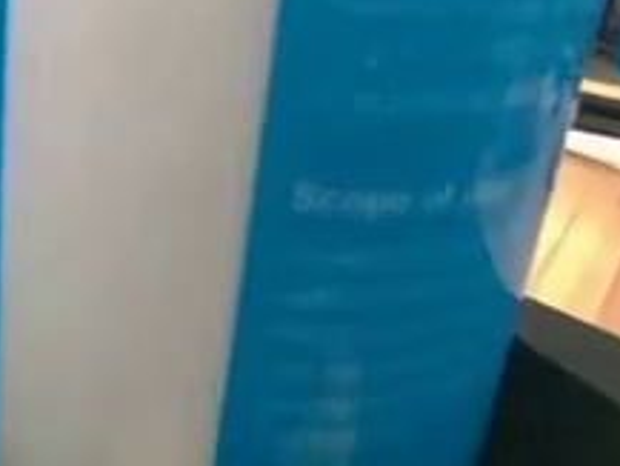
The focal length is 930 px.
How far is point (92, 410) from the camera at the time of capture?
71 mm

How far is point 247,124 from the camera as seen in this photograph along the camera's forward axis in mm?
62

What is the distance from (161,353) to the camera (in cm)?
6.9

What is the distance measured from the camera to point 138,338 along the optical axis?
69 millimetres

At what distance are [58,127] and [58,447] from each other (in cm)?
2.7

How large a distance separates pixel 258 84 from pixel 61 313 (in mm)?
23

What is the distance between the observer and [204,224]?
6.5cm

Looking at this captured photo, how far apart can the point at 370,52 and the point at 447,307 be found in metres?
0.022

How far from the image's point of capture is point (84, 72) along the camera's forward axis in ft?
0.195

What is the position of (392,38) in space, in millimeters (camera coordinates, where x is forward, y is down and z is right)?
(62, -13, 5)

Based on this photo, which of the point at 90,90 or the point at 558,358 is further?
the point at 558,358

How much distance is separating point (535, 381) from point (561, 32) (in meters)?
0.032

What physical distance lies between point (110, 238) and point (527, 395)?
4.2 centimetres

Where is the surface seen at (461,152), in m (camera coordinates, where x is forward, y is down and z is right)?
(0.068, -0.006, 0.010)

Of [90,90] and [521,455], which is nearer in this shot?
[90,90]

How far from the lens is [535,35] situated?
0.066 metres

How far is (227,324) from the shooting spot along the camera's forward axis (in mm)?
69

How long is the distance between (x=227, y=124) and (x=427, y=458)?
36 mm

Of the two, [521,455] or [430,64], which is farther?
[521,455]

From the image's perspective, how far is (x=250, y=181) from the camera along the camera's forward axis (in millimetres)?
64

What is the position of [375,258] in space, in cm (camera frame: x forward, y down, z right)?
(7.0, 0.2, 0.4)
